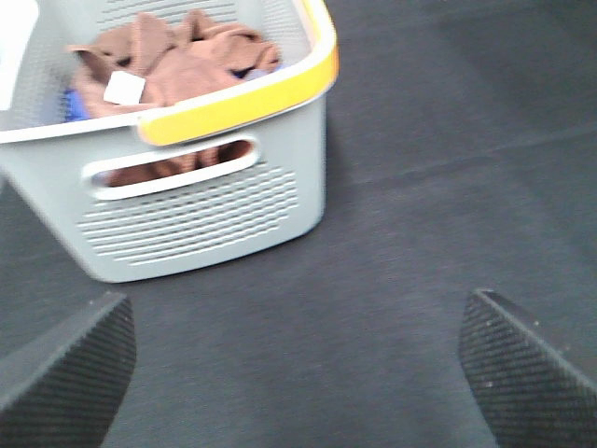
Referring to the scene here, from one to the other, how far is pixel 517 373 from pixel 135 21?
1.856 ft

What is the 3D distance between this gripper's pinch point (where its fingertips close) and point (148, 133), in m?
0.205

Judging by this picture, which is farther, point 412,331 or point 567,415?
point 412,331

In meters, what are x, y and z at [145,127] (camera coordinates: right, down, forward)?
(-0.093, -0.047, 0.285)

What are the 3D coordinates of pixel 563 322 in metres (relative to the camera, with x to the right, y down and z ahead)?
(0.214, 0.095, 0.373)

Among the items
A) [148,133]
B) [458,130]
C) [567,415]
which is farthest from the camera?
[458,130]

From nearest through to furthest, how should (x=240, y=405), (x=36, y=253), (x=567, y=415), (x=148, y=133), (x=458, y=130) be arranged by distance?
(x=567, y=415), (x=148, y=133), (x=240, y=405), (x=36, y=253), (x=458, y=130)

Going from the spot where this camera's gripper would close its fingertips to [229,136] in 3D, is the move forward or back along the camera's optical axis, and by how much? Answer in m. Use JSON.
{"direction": "forward", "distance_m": 0.194}

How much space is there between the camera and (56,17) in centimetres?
53.3

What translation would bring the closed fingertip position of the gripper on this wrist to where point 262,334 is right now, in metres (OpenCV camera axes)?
(-0.028, 0.078, 0.264)

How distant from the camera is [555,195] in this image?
457 mm

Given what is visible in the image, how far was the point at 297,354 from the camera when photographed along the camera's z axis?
14.62 inches

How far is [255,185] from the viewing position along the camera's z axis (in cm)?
36.6

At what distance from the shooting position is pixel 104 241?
0.371m

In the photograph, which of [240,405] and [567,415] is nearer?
[567,415]

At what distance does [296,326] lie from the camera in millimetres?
387

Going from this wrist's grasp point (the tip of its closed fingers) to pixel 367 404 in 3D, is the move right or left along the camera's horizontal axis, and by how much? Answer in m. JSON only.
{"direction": "right", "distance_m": 0.053}

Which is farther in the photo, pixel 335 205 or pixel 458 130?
pixel 458 130

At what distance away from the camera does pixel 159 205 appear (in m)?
0.353

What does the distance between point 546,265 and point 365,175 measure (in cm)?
19.0

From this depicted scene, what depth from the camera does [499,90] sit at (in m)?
0.571

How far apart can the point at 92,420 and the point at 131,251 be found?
30.4 cm

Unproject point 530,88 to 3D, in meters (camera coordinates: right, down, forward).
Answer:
(0.286, -0.141, 0.569)

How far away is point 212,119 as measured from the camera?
0.967 ft

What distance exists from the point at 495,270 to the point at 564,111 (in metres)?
0.247

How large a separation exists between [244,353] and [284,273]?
0.080 meters

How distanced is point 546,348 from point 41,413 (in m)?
0.092
